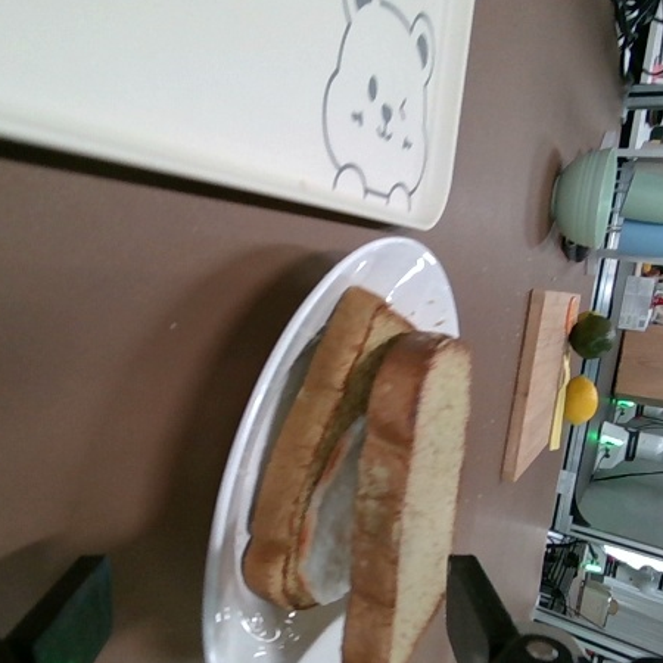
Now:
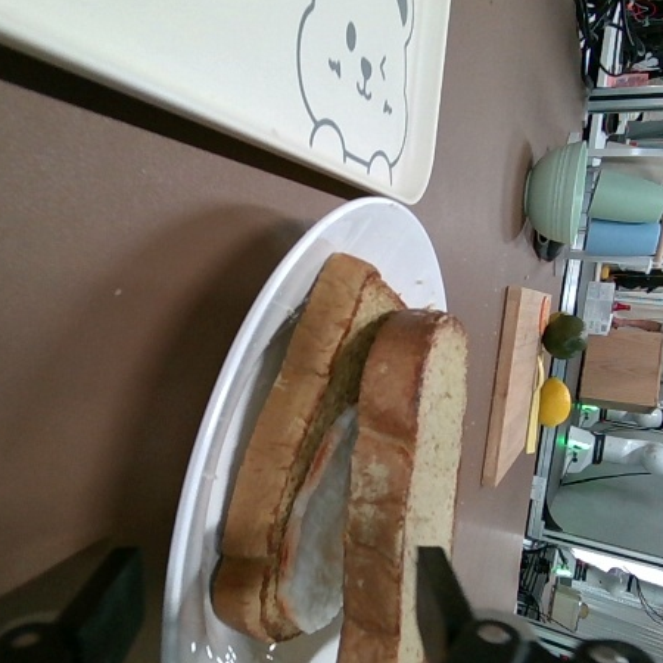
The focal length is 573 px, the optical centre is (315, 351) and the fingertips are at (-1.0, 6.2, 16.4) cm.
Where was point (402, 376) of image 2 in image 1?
[403, 394]
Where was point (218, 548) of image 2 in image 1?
[249, 531]
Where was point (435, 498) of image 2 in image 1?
[434, 495]
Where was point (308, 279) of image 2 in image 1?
[328, 309]
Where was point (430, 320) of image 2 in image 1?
[431, 345]
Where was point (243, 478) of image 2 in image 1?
[270, 473]
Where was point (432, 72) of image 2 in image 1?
[451, 104]
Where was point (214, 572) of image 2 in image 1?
[245, 550]
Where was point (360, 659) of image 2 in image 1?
[362, 625]
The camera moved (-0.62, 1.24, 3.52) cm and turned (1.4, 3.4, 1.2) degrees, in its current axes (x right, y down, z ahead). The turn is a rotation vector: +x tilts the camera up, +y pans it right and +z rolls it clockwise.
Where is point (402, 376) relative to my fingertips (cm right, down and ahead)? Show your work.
In image 1: (403, 394)
Lens distortion: small
Corrected for the turn = (403, 394) rotated by (-1.4, -3.4, -1.2) degrees = (370, 406)
Disparity in x = 370 - 402 = -32 px
Pixels from centre = 370 - 315 = 55 px
Depth = (focal length * move right - pixels from centre * move ahead) / disparity = (573 * (-0.62) - 55 * 3.52) / (-32) = (-355.26 - 193.6) / (-32) = -548.86 / (-32) = 17.2 cm
Right of the camera = (x - centre x) * depth / focal length = (402 - 315) * 17.2 / 573 = 2.6 cm
Down from the camera = (y - centre y) * depth / focal length = (376 - 351) * 17.2 / 573 = 0.8 cm
Offset = (right, down, depth) - fingertips = (2.6, 0.8, 17.2) - (-1.0, 6.2, 16.4) = (3.6, -5.4, 0.8) cm
Between the fingers? no
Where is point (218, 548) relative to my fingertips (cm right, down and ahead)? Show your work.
In image 1: (249, 531)
Lens distortion: small
Corrected for the turn = (249, 531) rotated by (-1.4, -3.4, -1.2) degrees = (218, 550)
Disparity in y = 550 - 548 = 2 px, too small to triangulate
Depth by eye ≈ 18.4 cm
Right of the camera = (x - centre x) * depth / focal length = (218 - 315) * 18.4 / 573 = -3.1 cm
Down from the camera = (y - centre y) * depth / focal length = (548 - 351) * 18.4 / 573 = 6.3 cm
Offset = (right, down, depth) - fingertips = (-3.1, 6.3, 18.4) - (-1.0, 6.2, 16.4) = (-2.1, 0.1, 2.0) cm
Between the fingers? no
